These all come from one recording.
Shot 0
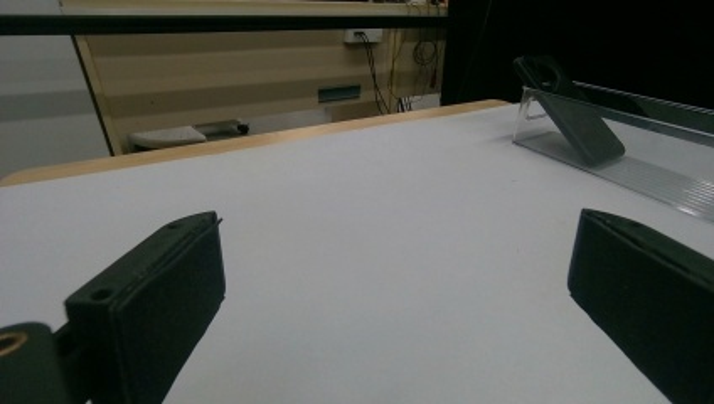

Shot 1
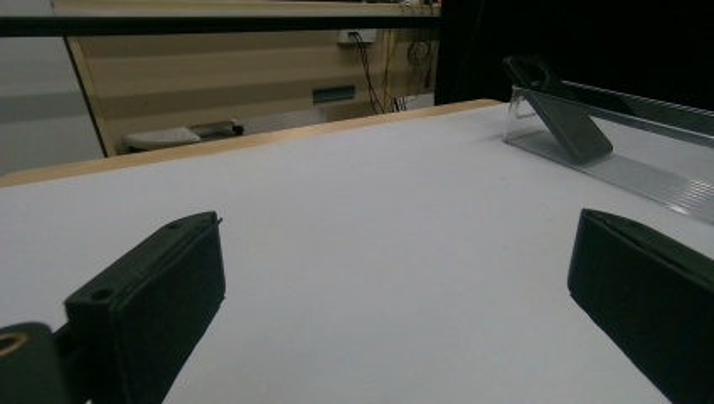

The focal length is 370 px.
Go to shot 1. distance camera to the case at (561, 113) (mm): 413
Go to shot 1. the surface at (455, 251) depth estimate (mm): 279
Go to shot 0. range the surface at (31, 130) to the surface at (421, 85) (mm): 1550
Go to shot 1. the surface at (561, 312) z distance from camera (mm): 228
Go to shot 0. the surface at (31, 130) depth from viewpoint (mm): 1120
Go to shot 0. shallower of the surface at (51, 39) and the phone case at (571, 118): phone case at (571, 118)
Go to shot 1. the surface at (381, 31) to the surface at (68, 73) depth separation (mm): 490
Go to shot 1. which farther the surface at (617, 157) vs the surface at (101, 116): surface at (101, 116)
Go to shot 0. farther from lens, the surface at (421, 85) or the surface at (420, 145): surface at (421, 85)
